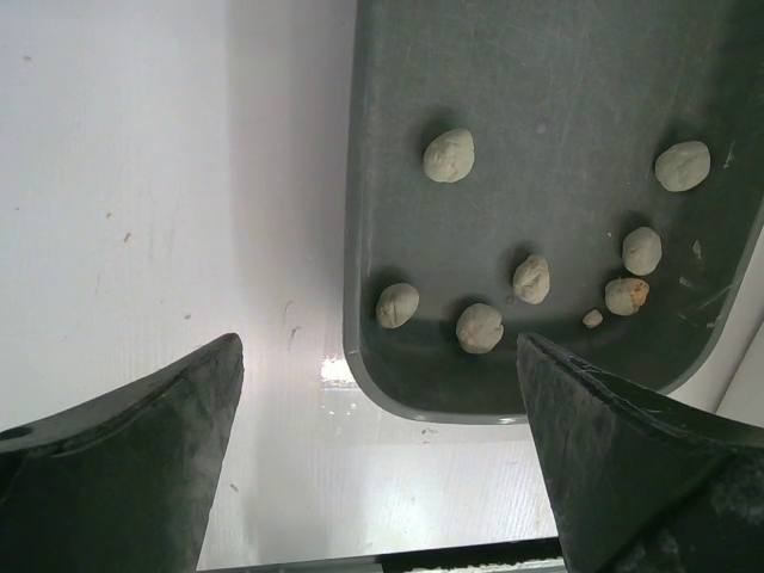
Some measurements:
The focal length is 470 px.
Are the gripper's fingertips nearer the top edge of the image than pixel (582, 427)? yes
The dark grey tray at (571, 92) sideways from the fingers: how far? 4.7 in to the right
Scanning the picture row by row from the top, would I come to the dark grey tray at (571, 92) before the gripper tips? yes
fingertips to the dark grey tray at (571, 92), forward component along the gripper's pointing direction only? 7.8 in
